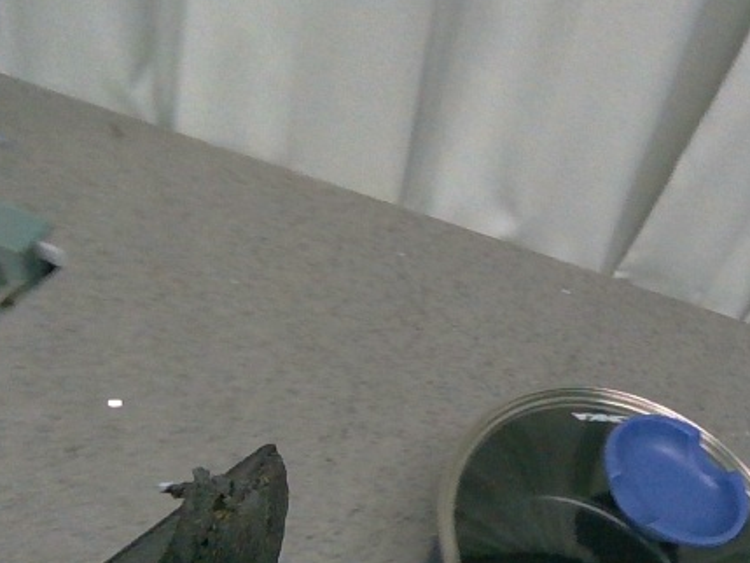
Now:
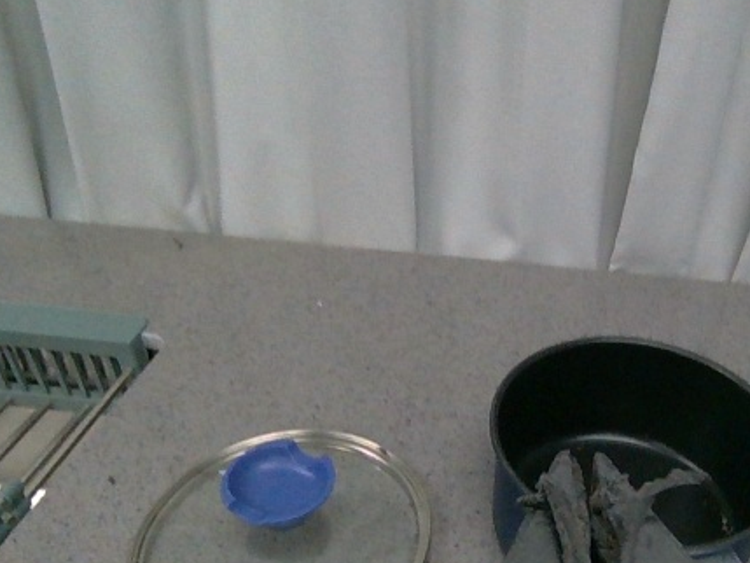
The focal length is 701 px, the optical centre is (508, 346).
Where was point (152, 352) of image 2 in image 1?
[50, 266]
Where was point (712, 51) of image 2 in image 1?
out of view
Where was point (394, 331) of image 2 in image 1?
[352, 304]
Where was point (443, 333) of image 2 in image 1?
[409, 319]
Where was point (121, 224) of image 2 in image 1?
[50, 88]
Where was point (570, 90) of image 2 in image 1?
[625, 63]
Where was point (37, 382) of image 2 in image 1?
out of view
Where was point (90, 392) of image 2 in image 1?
out of view
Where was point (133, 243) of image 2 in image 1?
[60, 117]
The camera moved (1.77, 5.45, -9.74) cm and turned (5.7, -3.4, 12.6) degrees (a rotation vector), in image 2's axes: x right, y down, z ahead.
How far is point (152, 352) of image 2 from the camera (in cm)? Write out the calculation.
Match in image 1: (50, 266)
Lens distortion: small
Without the rotation = (50, 266) rotated by (-5.7, 3.4, -12.6) degrees = (108, 431)
Disparity in y = 431 - 352 = 79 px
Pixels from centre = 431 - 346 = 85 px
Depth = (focal length * move down - pixels from centre * move ahead) / disparity = (701 * 5.45 - 85 * (-9.74)) / 79 = (3820.45 - (-827.9)) / 79 = 4648.35 / 79 = 58.8 cm
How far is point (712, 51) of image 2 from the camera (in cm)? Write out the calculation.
Match in image 1: out of view, so can't triangulate
Estimated depth: about 57.1 cm
